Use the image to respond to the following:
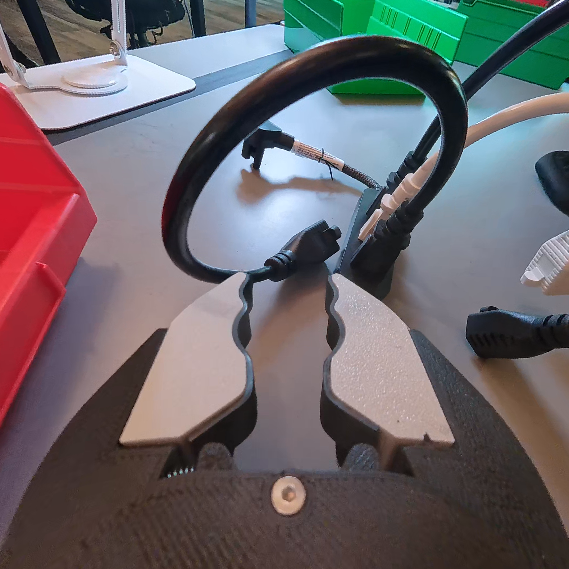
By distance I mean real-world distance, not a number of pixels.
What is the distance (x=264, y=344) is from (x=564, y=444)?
0.615ft

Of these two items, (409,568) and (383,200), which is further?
(383,200)

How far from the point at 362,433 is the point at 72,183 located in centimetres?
20.8

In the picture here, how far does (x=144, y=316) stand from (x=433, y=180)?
0.18 m

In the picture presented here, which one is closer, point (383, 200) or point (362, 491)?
point (362, 491)

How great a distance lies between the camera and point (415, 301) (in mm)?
221

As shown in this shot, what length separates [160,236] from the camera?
238 mm

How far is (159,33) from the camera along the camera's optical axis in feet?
8.98

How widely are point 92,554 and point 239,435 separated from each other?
0.115 ft

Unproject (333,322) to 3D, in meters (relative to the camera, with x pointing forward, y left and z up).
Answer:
(0.098, -0.017, -0.013)

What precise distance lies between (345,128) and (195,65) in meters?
0.28

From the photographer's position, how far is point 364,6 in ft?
2.05

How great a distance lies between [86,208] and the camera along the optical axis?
0.19 metres

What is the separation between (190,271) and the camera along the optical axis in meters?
0.12

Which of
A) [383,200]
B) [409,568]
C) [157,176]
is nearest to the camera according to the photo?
[409,568]

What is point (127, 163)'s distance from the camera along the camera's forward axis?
0.977 feet

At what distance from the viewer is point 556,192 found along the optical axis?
327 millimetres

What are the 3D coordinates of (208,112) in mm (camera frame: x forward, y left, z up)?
(390, 97, 222)

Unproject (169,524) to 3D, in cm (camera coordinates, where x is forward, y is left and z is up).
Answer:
(4.5, 1.8, -3.8)

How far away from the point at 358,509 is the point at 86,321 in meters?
0.20

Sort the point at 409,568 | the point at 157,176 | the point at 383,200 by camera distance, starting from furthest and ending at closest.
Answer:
the point at 157,176 → the point at 383,200 → the point at 409,568

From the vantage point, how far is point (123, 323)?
0.19m
